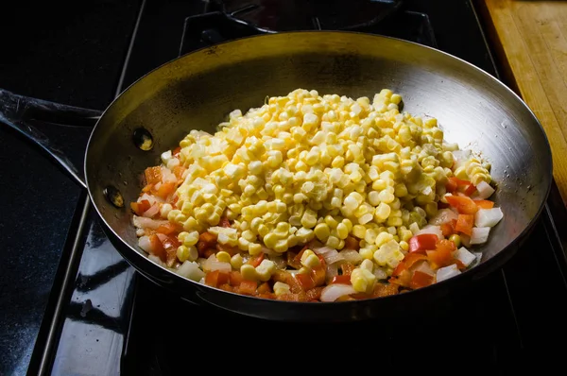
In the comparison of the chopped white onion @ (x=336, y=292) and the pan rim @ (x=432, y=287), the larger is the pan rim.
The length of the vegetable mixture @ (x=316, y=202) is about 247 mm.
In camera coordinates, the vegetable mixture @ (x=316, y=202) has a depth of 558 mm.
